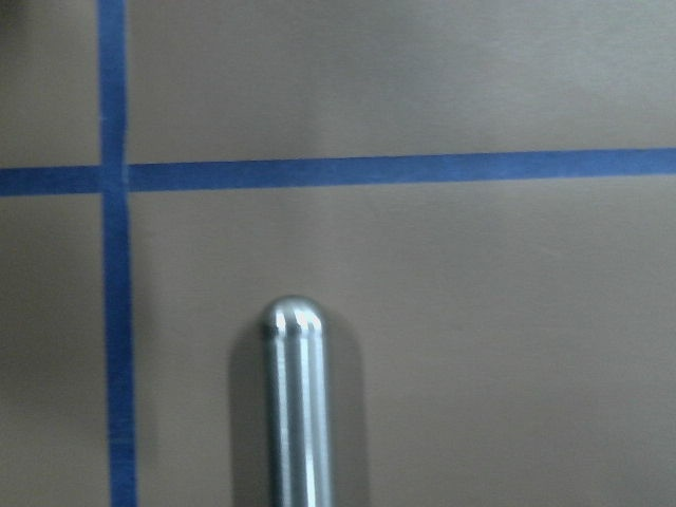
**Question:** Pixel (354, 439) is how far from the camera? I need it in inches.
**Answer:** Close to 6.8 inches.

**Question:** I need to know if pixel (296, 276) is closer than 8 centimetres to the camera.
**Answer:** No

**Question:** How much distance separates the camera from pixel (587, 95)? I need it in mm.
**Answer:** Roughly 174 millimetres.

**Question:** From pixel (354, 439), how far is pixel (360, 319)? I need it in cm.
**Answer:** I'd say 4.3 centimetres.

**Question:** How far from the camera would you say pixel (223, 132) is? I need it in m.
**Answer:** It's 0.172 metres away.

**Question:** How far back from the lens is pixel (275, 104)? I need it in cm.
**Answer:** The camera is 17.2 centimetres from pixel (275, 104).

